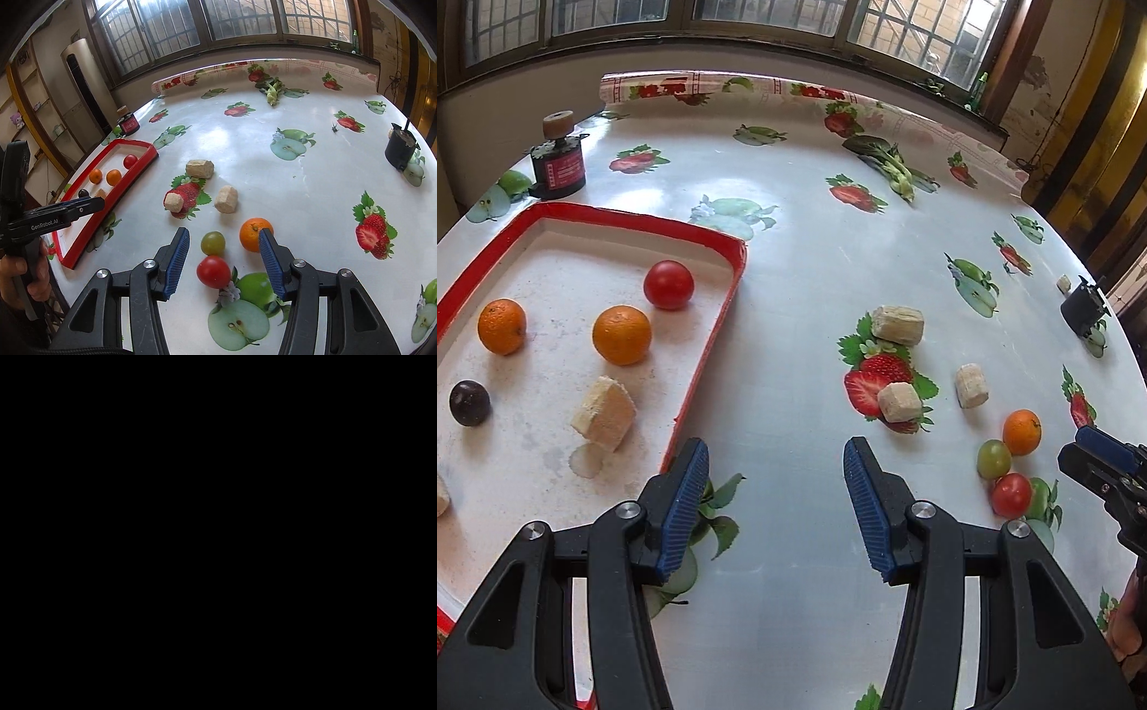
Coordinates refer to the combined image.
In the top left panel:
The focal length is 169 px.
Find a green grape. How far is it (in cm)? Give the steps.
Pixel: (213, 243)
Endpoints: (201, 242), (225, 244)
Span in the image = sqrt((225 - 201)^2 + (244 - 242)^2) = 24 px
True span ≈ 2.5 cm
Depth = focal length * true span / span in the image = 169 * 2.5 / 24 = 17.6 cm
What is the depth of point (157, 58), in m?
1.274
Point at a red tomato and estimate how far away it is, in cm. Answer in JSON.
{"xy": [213, 272], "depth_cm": 13.9}
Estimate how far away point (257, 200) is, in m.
0.208
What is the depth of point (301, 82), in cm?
43.1
